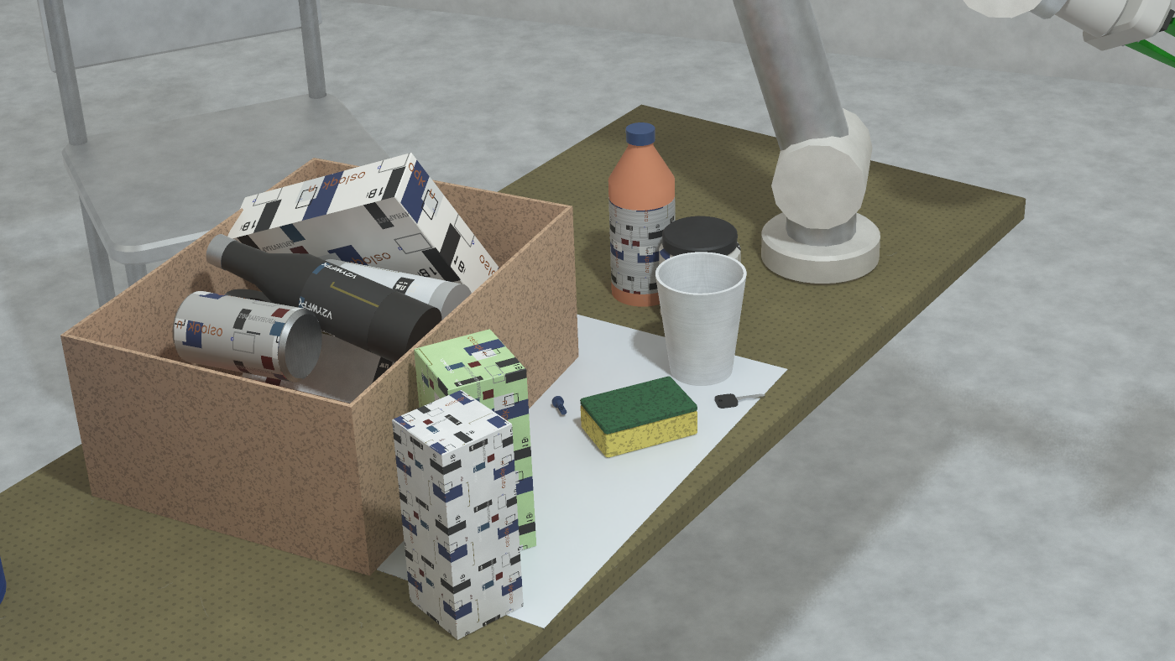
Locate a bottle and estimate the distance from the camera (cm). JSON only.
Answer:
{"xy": [639, 216], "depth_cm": 196.6}

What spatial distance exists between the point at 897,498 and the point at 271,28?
1.197 metres

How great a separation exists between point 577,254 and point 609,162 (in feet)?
0.810

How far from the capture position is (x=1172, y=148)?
12.575ft

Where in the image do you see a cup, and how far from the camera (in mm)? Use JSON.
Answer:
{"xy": [701, 314], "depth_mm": 1822}

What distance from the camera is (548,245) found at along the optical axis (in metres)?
1.815

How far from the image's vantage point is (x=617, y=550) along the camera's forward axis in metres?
1.643

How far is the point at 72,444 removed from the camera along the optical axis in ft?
9.879

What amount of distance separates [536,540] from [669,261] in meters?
0.353

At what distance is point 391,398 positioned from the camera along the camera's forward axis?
1.596m

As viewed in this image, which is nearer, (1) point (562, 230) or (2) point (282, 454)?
(2) point (282, 454)

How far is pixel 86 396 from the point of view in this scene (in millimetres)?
1681

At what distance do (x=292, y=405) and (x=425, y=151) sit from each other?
2417 millimetres

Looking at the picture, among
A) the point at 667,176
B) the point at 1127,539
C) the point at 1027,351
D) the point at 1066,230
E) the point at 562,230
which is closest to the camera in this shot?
the point at 562,230

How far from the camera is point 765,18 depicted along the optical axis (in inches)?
76.16

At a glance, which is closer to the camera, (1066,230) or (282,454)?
(282,454)

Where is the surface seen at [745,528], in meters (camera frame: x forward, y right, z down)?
(2.755, 0.229, 0.287)

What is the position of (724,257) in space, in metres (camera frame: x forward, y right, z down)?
(1.875, 0.135, -0.072)

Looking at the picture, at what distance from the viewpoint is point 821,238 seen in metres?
2.045
